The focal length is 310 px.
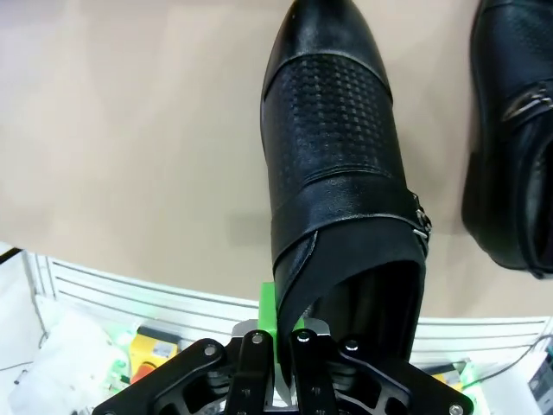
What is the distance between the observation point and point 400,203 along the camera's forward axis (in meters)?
0.114

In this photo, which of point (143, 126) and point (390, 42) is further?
point (143, 126)

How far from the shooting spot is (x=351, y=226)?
108 mm

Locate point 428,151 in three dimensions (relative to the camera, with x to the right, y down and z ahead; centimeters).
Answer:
(12.0, -4.9, 22.6)

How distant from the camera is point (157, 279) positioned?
0.928 ft

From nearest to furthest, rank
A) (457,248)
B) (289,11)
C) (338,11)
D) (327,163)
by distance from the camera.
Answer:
1. (327,163)
2. (338,11)
3. (289,11)
4. (457,248)

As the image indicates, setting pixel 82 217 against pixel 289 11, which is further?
pixel 82 217

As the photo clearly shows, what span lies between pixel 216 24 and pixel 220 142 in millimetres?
93

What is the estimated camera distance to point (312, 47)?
0.465 ft

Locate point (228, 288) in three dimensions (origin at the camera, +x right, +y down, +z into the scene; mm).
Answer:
(-43, 67, 279)

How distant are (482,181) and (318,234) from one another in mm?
168

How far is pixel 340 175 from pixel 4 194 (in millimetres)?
370

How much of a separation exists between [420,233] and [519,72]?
0.512ft

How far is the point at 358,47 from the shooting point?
14.7 centimetres

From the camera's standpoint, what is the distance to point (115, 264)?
28.1 cm

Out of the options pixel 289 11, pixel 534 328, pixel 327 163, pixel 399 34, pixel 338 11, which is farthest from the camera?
pixel 534 328

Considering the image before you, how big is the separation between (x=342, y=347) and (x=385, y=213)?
50 mm

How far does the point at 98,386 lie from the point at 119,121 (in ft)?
1.444

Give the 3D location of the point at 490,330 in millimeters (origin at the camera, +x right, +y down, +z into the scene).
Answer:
(380, 206, 439)

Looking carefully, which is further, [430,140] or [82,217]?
[82,217]

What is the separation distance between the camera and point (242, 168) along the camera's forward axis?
9.50 inches

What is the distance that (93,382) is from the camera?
40.7cm

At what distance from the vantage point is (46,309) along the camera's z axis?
475mm
